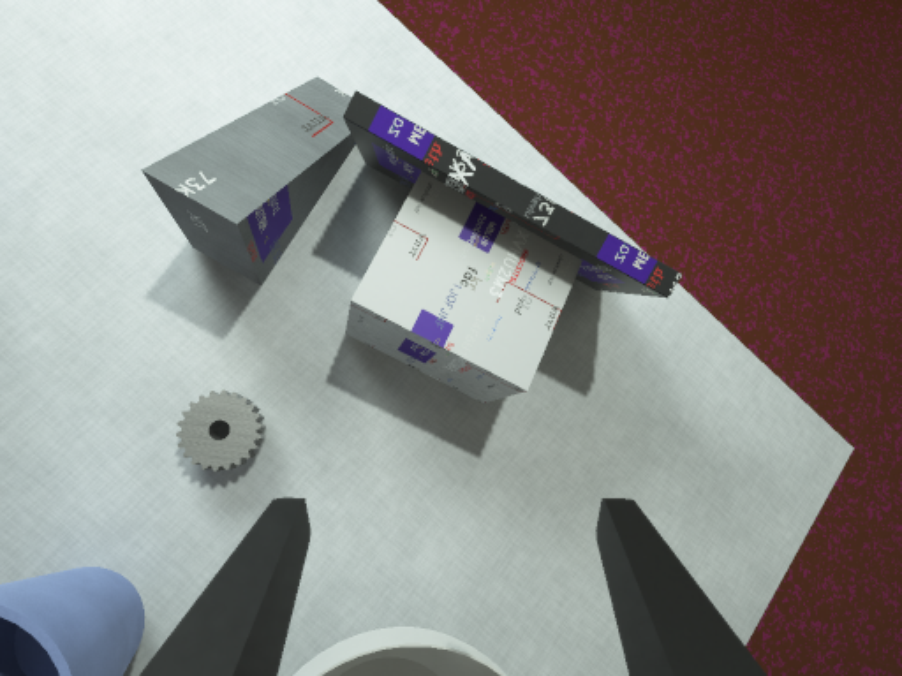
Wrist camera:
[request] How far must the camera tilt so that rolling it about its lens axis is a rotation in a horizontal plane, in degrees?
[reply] 17°
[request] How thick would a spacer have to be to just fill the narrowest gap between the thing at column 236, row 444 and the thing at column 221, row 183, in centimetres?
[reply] 6.5 centimetres
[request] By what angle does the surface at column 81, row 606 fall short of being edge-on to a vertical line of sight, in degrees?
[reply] 7°
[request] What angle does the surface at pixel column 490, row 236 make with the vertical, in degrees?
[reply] 90°
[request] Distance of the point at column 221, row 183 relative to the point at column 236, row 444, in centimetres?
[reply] 12.8 centimetres
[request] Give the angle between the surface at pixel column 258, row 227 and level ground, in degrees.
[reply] 90°
